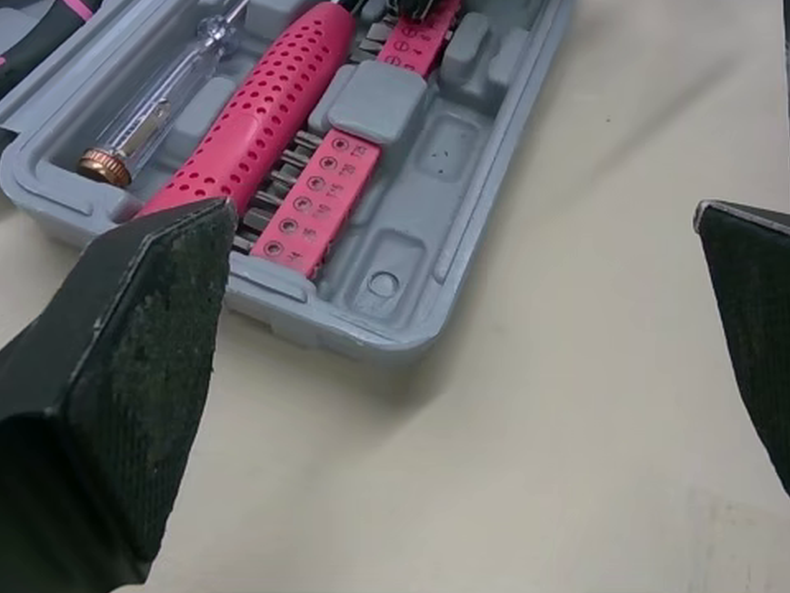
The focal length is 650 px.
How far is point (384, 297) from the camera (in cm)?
15.4
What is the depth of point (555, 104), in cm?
21.1
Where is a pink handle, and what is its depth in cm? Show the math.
Position in the image: (275, 101)
Edges: (230, 102), (286, 146)
Apparent span = √((286 − 230)² + (146 − 102)²) = 71 px
Real span ≈ 2.0 cm
Distance = focal length × real span ÷ apparent span = 650 × 2.0 ÷ 71 = 18.3 cm
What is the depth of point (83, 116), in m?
0.168
